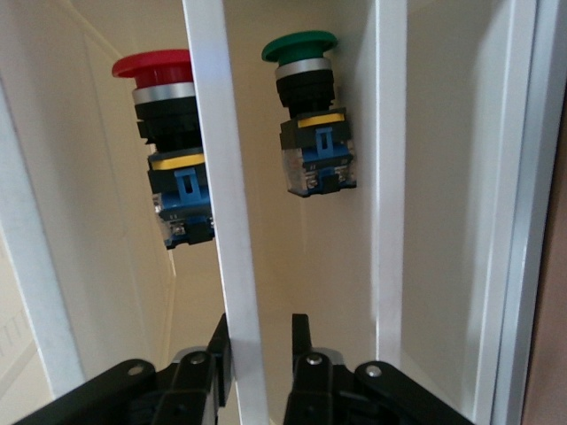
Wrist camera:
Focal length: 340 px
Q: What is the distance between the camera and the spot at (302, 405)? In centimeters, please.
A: Around 8.8 cm
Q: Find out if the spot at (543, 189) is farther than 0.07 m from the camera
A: Yes
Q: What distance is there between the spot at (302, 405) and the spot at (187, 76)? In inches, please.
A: Around 4.8 in
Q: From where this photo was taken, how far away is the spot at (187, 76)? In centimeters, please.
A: Around 13.5 cm
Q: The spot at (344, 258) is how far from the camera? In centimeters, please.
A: Around 19.9 cm
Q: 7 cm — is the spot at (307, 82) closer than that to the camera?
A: No
